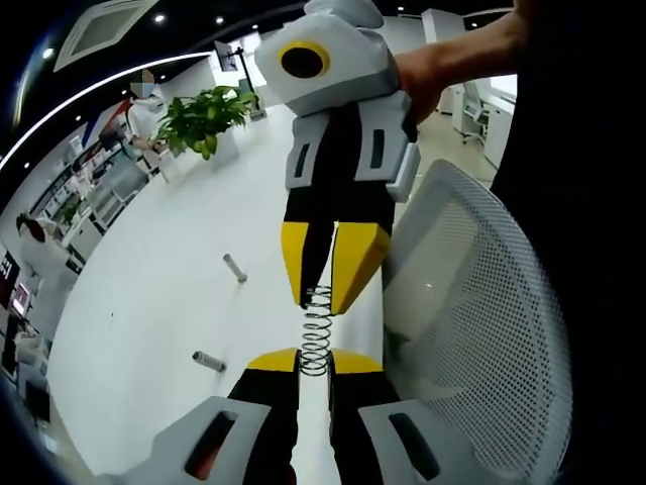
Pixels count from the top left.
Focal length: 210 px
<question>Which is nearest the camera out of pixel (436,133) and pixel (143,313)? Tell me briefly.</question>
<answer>Pixel (143,313) is the nearer one.</answer>
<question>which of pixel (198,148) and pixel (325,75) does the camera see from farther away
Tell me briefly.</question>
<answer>Pixel (198,148).</answer>
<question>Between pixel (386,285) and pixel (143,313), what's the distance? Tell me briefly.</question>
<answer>Approximately 47.3 centimetres.</answer>
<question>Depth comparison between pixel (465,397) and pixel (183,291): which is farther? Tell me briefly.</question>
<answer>Farther: pixel (183,291)</answer>
